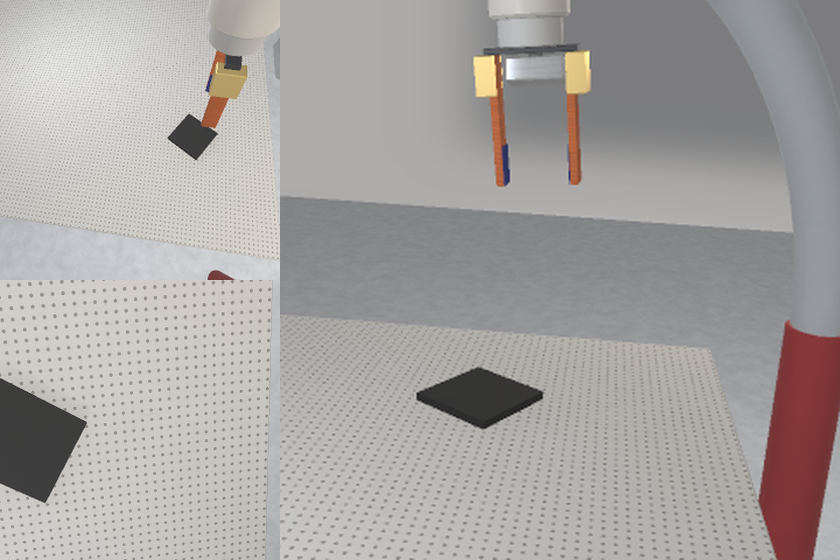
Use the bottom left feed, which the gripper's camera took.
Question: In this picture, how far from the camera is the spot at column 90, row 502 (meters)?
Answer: 0.338 meters or so.

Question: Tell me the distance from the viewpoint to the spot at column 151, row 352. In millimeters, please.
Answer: About 334 millimeters from the camera.

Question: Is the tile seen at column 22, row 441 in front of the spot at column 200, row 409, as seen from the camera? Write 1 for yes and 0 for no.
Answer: 1

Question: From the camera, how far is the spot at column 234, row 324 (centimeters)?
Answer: I'd say 35.3 centimeters.

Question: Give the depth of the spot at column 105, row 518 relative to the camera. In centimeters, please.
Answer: That's 34.4 centimeters.

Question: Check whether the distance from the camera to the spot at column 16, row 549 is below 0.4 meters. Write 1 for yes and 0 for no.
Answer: 1

